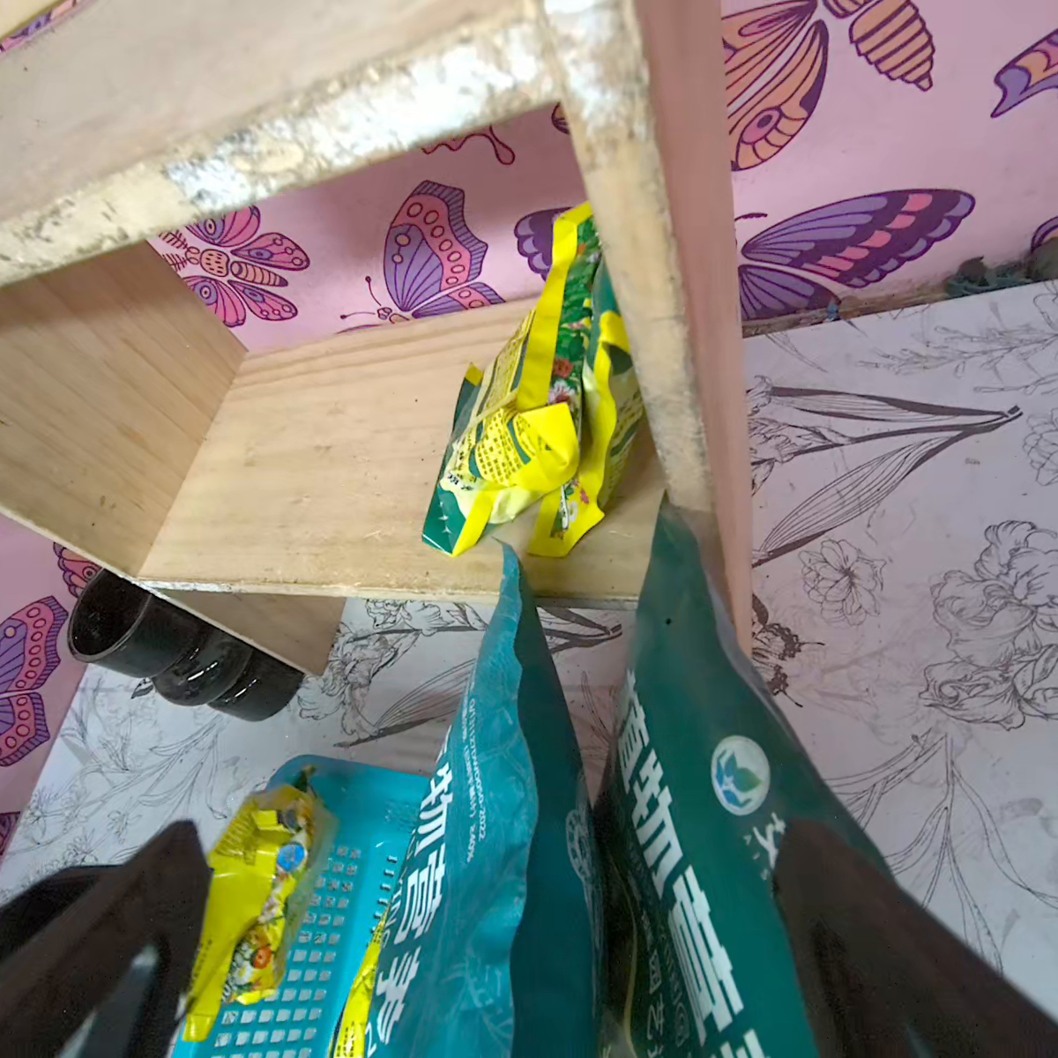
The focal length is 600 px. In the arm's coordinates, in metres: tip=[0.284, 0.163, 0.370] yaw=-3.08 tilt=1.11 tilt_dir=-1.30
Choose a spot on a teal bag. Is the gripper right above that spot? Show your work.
Teal bag: at (489, 927)
Going straight down, the gripper lands at: (649, 908)
Offset right in the picture ≈ -0.038 m
Offset up in the picture ≈ -0.006 m
Picture right, in the arm's axes = (cos(yaw), sin(yaw)) = (cos(-3.08), sin(-3.08)) = (-0.998, -0.062)
Picture up, in the arm's axes = (-sin(yaw), cos(yaw)) = (0.062, -0.998)
Move = offset right × picture right + offset up × picture up = -0.038 × (-0.998, -0.062) + (-0.006) × (0.062, -0.998) = (0.038, 0.008) m
Target = tip + move = (0.284, 0.163) + (0.038, 0.008) = (0.322, 0.171) m
Distance to move = √(0.038² + 0.008²) = 0.039 m
Lined up (within 0.02 m)? 0.039 ≥ 0.02, so no
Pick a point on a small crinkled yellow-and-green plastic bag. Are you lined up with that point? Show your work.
Small crinkled yellow-and-green plastic bag: at (513, 453)
Going straight down, the gripper lands at: (649, 908)
Offset right in the picture ≈ -0.023 m
Offset up in the picture ≈ 0.137 m
Picture right, in the arm's axes = (cos(yaw), sin(yaw)) = (cos(-3.08), sin(-3.08)) = (-0.998, -0.062)
Picture up, in the arm's axes = (-sin(yaw), cos(yaw)) = (0.062, -0.998)
Move = offset right × picture right + offset up × picture up = -0.023 × (-0.998, -0.062) + 0.137 × (0.062, -0.998) = (0.031, -0.135) m
Target = tip + move = (0.284, 0.163) + (0.031, -0.135) = (0.315, 0.028) m
Distance to move = √(0.031² + (-0.135)²) = 0.139 m
Lined up (within 0.02 m)? 0.139 ≥ 0.02, so no
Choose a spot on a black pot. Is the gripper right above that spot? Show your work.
Black pot: at (131, 633)
Going straight down, the gripper lands at: (649, 908)
Offset right in the picture ≈ -0.369 m
Offset up in the picture ≈ 0.169 m
Picture right, in the arm's axes = (cos(yaw), sin(yaw)) = (cos(-3.08), sin(-3.08)) = (-0.998, -0.062)
Picture up, in the arm's axes = (-sin(yaw), cos(yaw)) = (0.062, -0.998)
Move = offset right × picture right + offset up × picture up = -0.369 × (-0.998, -0.062) + 0.169 × (0.062, -0.998) = (0.379, -0.146) m
Target = tip + move = (0.284, 0.163) + (0.379, -0.146) = (0.663, 0.017) m
Distance to move = √(0.379² + (-0.146)²) = 0.406 m
Lined up (within 0.02 m)? 0.406 ≥ 0.02, so no
